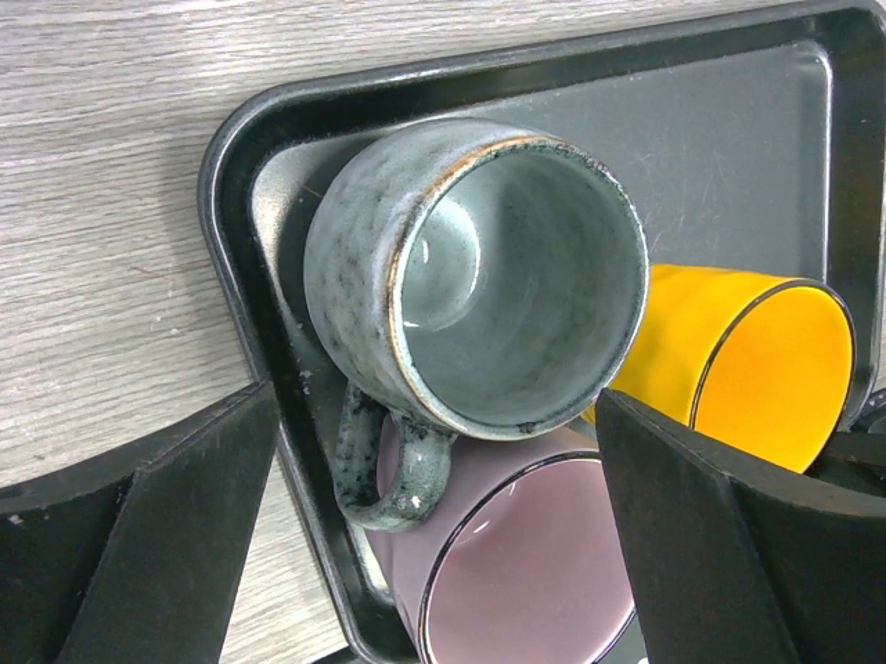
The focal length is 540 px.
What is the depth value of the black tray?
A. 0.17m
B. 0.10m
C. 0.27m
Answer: C. 0.27m
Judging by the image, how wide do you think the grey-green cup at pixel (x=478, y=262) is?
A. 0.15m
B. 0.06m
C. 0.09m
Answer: C. 0.09m
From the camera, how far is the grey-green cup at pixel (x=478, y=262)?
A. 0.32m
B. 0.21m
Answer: B. 0.21m
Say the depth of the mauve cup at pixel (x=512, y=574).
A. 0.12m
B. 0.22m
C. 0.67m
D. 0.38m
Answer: B. 0.22m
